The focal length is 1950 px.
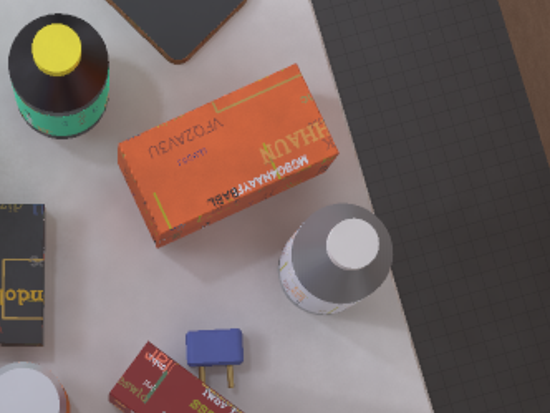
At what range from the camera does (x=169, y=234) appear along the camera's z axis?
4.176ft

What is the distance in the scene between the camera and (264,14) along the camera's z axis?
1357mm

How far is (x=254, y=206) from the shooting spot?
1.34 meters

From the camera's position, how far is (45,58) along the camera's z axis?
1188 millimetres

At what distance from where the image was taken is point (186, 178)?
1251mm

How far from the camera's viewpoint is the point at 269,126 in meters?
1.26

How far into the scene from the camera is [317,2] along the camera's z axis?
2.09 metres

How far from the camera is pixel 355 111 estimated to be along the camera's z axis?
2081 mm

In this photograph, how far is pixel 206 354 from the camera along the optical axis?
1.31m

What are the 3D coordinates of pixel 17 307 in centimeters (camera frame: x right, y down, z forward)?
(-17.1, 6.7, 128.7)
